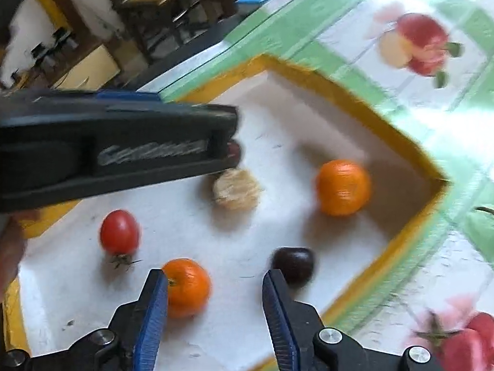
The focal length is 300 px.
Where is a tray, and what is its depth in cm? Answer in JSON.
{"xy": [395, 138], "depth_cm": 16.0}
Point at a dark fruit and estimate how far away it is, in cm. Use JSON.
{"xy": [293, 265], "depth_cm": 16.6}
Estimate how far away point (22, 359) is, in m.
0.063
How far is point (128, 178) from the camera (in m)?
0.071
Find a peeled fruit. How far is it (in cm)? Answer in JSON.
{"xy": [236, 188], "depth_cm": 20.5}
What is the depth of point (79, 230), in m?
0.250
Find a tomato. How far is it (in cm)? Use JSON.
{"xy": [119, 230], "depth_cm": 20.7}
